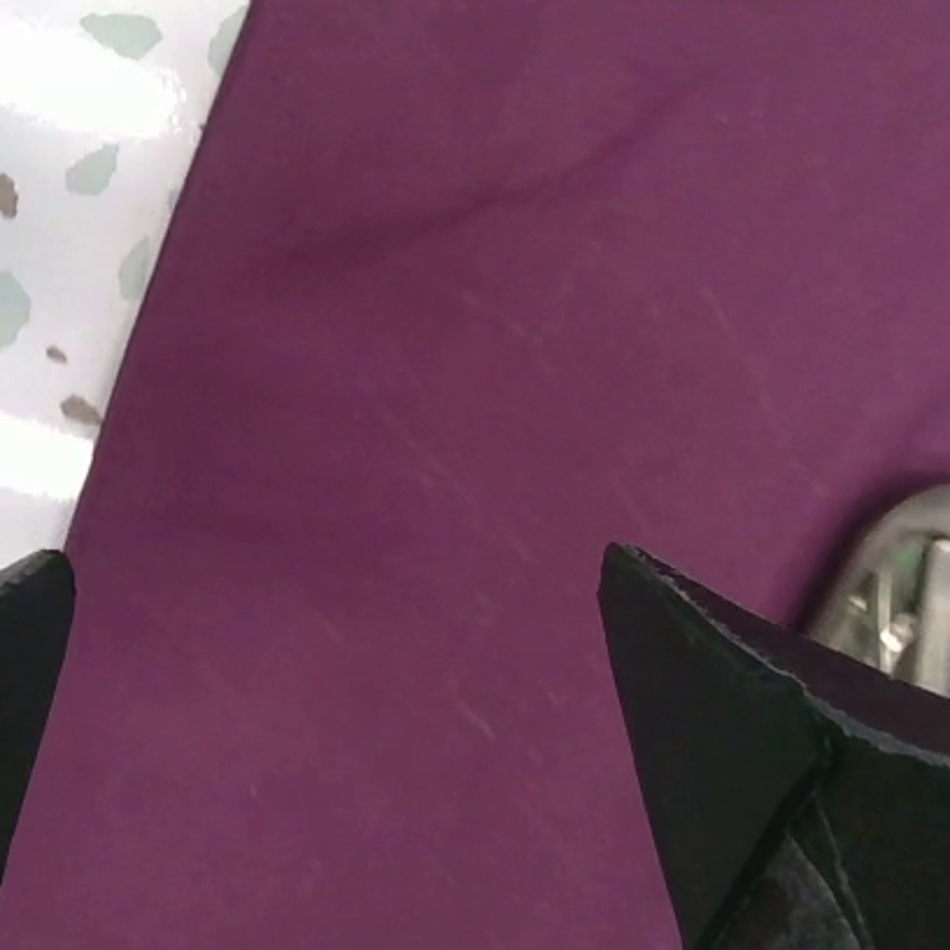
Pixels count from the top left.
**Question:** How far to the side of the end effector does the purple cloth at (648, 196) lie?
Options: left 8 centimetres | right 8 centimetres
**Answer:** right 8 centimetres

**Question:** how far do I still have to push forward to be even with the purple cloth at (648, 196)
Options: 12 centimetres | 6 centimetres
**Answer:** 12 centimetres

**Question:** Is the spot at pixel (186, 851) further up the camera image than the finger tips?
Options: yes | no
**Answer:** no

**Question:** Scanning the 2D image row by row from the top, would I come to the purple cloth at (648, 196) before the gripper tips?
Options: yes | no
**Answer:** yes

